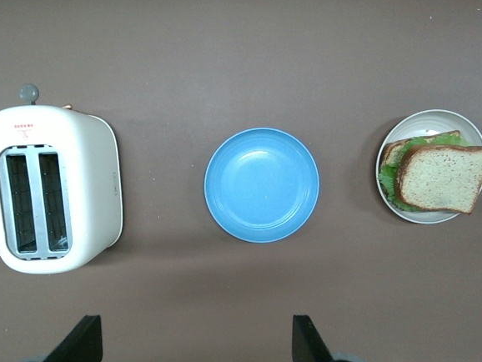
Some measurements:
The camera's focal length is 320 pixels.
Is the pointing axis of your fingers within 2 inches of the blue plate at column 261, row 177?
No
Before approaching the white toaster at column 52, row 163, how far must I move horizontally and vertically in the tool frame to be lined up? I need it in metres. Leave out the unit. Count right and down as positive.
-0.214, -0.087
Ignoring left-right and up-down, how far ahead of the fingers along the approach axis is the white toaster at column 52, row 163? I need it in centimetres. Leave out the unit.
27.5
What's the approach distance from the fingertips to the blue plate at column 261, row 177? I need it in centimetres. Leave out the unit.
41.5
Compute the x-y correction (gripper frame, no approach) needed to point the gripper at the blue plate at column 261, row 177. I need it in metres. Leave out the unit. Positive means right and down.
0.085, -0.066
